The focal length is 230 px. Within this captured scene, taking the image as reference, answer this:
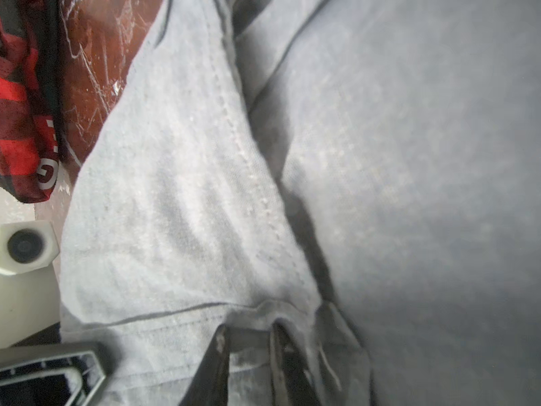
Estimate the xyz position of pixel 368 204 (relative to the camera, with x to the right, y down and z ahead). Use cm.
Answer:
(2.9, 0.1, 7.2)

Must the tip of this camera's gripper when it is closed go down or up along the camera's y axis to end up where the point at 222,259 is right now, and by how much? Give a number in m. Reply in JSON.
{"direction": "up", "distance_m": 0.029}

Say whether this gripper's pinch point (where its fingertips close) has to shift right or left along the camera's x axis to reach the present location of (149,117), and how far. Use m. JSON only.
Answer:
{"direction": "left", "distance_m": 0.044}

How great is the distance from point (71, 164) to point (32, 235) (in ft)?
0.44

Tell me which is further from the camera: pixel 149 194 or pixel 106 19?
pixel 106 19

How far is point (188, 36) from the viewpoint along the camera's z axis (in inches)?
3.21

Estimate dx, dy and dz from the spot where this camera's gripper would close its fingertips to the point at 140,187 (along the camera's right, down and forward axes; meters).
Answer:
(-0.053, -0.058, 0.013)

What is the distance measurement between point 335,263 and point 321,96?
0.05m

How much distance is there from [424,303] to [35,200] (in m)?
0.36

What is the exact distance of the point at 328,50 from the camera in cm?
7.0

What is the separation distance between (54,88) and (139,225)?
272 mm

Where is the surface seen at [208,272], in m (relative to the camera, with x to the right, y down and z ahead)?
(-0.028, 0.029, 0.098)

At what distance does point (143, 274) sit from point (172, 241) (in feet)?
0.09

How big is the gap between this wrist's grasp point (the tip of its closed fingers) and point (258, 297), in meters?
0.02

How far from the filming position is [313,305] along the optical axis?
83 mm

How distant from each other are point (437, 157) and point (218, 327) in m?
0.09

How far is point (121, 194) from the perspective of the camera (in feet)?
0.38

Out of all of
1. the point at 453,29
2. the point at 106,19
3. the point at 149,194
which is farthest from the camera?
the point at 106,19

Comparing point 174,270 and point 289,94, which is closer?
point 289,94

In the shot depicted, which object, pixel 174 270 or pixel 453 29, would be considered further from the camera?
pixel 174 270

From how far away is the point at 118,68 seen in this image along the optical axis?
0.16 m

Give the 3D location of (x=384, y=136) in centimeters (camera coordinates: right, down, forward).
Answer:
(3.1, -1.7, 6.7)

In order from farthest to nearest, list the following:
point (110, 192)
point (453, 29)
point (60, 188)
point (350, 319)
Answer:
point (60, 188) > point (110, 192) > point (350, 319) > point (453, 29)

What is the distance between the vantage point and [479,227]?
0.06 m

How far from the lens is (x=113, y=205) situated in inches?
4.79

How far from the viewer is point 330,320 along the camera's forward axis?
83 millimetres

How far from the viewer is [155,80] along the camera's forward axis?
9.4 centimetres
